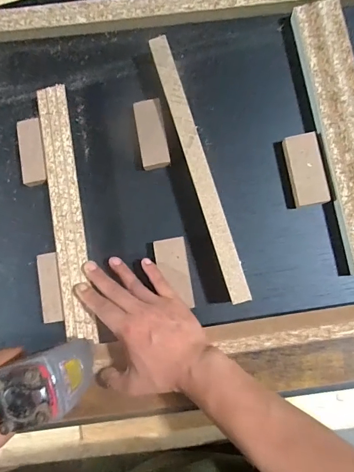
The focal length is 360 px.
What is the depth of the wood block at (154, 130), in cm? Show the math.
Opposite edges: (145, 100), (157, 168)
Physical span ≈ 8.3 cm
Span in pixels = √((157 − 145)² + (168 − 100)²) = 69 px
Depth = focal length × physical span / span in pixels = 360 × 8.3 / 69 = 43.3 cm
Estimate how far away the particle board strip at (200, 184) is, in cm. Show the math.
Opposite edges: (156, 37), (242, 302)
Physical span ≈ 31.7 cm
Span in pixels = √((242 − 156)² + (302 − 37)²) = 279 px
Depth = focal length × physical span / span in pixels = 360 × 31.7 / 279 = 40.9 cm
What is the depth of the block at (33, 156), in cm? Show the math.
Opposite edges: (27, 119), (35, 185)
Physical span ≈ 8.2 cm
Span in pixels = √((35 − 27)² + (185 − 119)²) = 66 px
Depth = focal length × physical span / span in pixels = 360 × 8.2 / 66 = 44.7 cm
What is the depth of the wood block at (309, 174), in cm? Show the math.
Opposite edges: (298, 135), (313, 204)
Physical span ≈ 8.0 cm
Span in pixels = √((313 − 298)² + (204 − 135)²) = 71 px
Depth = focal length × physical span / span in pixels = 360 × 8.0 / 71 = 40.6 cm
